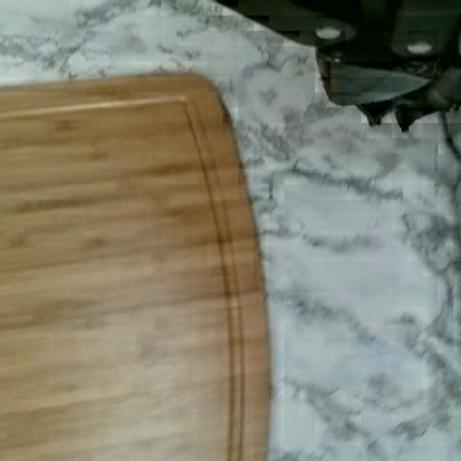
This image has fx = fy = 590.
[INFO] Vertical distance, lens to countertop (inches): 16.7
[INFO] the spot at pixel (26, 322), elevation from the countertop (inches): 0.7
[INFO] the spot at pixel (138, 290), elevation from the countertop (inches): 0.7
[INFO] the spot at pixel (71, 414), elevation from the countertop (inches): 0.7
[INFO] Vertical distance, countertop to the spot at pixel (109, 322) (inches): 0.7
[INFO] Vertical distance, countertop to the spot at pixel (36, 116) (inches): 0.7
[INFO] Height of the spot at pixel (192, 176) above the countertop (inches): 0.7
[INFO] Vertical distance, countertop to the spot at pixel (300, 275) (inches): 0.0
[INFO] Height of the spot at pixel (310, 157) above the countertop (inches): 0.0
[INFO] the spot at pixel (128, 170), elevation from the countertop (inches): 0.7
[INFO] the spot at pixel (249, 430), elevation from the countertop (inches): 0.6
